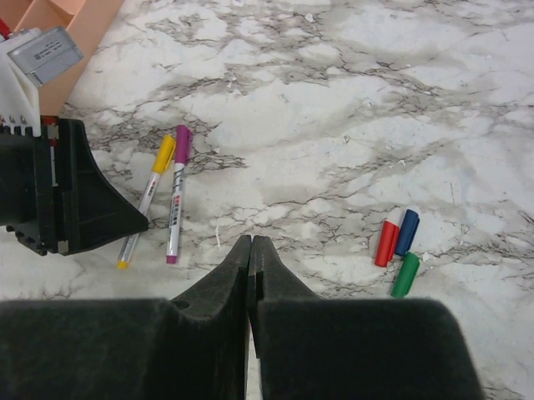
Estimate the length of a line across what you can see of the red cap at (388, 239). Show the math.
Physical span ≈ 3.8 cm
Endpoints: (382, 266), (392, 223)
Span in the image = sqrt((392 - 382)^2 + (266 - 223)^2) = 44 px
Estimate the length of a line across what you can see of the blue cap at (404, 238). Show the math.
Physical span ≈ 4.1 cm
Endpoints: (399, 255), (414, 212)
Span in the image = sqrt((414 - 399)^2 + (255 - 212)^2) = 46 px
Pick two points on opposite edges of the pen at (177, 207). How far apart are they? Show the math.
Physical span ≈ 14.0 cm
Endpoints: (173, 264), (184, 126)
Span in the image = sqrt((184 - 173)^2 + (264 - 126)^2) = 138 px
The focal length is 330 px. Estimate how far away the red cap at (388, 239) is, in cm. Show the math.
Depth = focal length * physical span / span in the image = 330 * 3.8 / 44 = 28.5 cm
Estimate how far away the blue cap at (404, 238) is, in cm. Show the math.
Depth = focal length * physical span / span in the image = 330 * 4.1 / 46 = 29.4 cm
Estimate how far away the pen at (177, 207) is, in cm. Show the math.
Depth = focal length * physical span / span in the image = 330 * 14.0 / 138 = 33.5 cm
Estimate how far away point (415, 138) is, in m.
0.319
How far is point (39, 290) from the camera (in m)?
0.326
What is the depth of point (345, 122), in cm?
33.0
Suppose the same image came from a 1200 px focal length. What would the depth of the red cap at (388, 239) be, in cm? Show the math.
Depth = focal length * physical span / span in the image = 1200 * 3.8 / 44 = 103.6 cm
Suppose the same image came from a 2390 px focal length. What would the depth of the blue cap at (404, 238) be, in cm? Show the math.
Depth = focal length * physical span / span in the image = 2390 * 4.1 / 46 = 213.0 cm
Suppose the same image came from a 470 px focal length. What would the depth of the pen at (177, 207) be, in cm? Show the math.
Depth = focal length * physical span / span in the image = 470 * 14.0 / 138 = 47.7 cm
